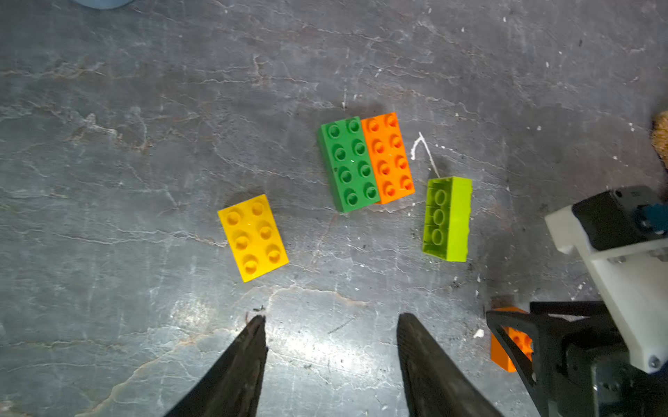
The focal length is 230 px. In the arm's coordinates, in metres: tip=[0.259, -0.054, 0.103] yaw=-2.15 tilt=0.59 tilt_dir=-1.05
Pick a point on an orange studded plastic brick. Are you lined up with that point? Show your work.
Orange studded plastic brick: at (389, 157)
Going straight down, the gripper lands at: (299, 272)
Offset right in the picture ≈ 0.067 m
Offset up in the picture ≈ 0.086 m
Picture right, in the arm's axes = (cos(yaw), sin(yaw)) = (cos(-2.15), sin(-2.15)) = (-0.547, -0.837)
Picture up, in the arm's axes = (-sin(yaw), cos(yaw)) = (0.837, -0.547)
Move = offset right × picture right + offset up × picture up = 0.067 × (-0.547, -0.837) + 0.086 × (0.837, -0.547) = (0.035, -0.103) m
Target = tip + move = (0.259, -0.054) + (0.035, -0.103) = (0.294, -0.157) m
Distance to move = √(0.035² + (-0.103)²) = 0.109 m
Lined up (within 0.02 m)? 0.109 ≥ 0.02, so no
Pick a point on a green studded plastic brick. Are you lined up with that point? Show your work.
Green studded plastic brick: at (348, 164)
Going straight down, the gripper lands at: (299, 272)
Offset right in the picture ≈ 0.034 m
Offset up in the picture ≈ 0.078 m
Picture right, in the arm's axes = (cos(yaw), sin(yaw)) = (cos(-2.15), sin(-2.15)) = (-0.547, -0.837)
Picture up, in the arm's axes = (-sin(yaw), cos(yaw)) = (0.837, -0.547)
Move = offset right × picture right + offset up × picture up = 0.034 × (-0.547, -0.837) + 0.078 × (0.837, -0.547) = (0.047, -0.071) m
Target = tip + move = (0.259, -0.054) + (0.047, -0.071) = (0.306, -0.125) m
Distance to move = √(0.047² + (-0.071)²) = 0.085 m
Lined up (within 0.02 m)? 0.085 ≥ 0.02, so no
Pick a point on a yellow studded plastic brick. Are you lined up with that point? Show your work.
Yellow studded plastic brick: at (253, 238)
Going straight down, the gripper lands at: (299, 272)
Offset right in the picture ≈ -0.034 m
Offset up in the picture ≈ 0.029 m
Picture right, in the arm's axes = (cos(yaw), sin(yaw)) = (cos(-2.15), sin(-2.15)) = (-0.547, -0.837)
Picture up, in the arm's axes = (-sin(yaw), cos(yaw)) = (0.837, -0.547)
Move = offset right × picture right + offset up × picture up = -0.034 × (-0.547, -0.837) + 0.029 × (0.837, -0.547) = (0.043, 0.013) m
Target = tip + move = (0.259, -0.054) + (0.043, 0.013) = (0.302, -0.041) m
Distance to move = √(0.043² + 0.013²) = 0.045 m
Lined up (within 0.02 m)? 0.045 ≥ 0.02, so no
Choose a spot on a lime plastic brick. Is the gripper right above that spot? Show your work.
Lime plastic brick: at (448, 219)
Going straight down, the gripper lands at: (299, 272)
Offset right in the picture ≈ 0.116 m
Offset up in the picture ≈ 0.039 m
Picture right, in the arm's axes = (cos(yaw), sin(yaw)) = (cos(-2.15), sin(-2.15)) = (-0.547, -0.837)
Picture up, in the arm's axes = (-sin(yaw), cos(yaw)) = (0.837, -0.547)
Move = offset right × picture right + offset up × picture up = 0.116 × (-0.547, -0.837) + 0.039 × (0.837, -0.547) = (-0.031, -0.118) m
Target = tip + move = (0.259, -0.054) + (-0.031, -0.118) = (0.228, -0.172) m
Distance to move = √((-0.031)² + (-0.118)²) = 0.122 m
Lined up (within 0.02 m)? 0.122 ≥ 0.02, so no
